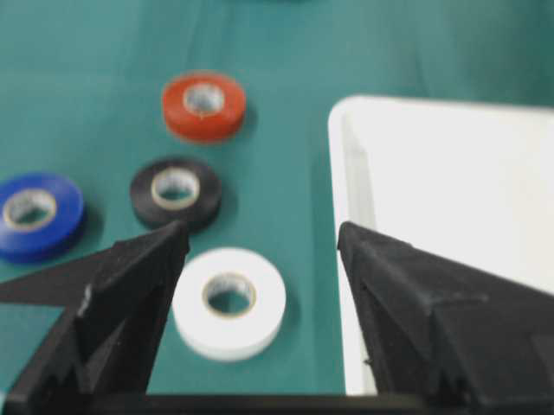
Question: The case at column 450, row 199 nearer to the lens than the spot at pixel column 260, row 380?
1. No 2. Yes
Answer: 1.

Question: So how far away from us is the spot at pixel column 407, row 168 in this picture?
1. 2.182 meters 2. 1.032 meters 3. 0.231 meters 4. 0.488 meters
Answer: 4.

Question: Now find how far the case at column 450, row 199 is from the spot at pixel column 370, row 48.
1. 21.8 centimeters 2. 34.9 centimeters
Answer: 1.

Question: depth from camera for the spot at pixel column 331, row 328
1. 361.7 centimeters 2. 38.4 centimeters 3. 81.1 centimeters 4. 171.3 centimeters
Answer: 2.

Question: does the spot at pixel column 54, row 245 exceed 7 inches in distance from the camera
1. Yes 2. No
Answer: 1.

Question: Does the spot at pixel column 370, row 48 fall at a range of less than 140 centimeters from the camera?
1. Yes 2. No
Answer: 1.

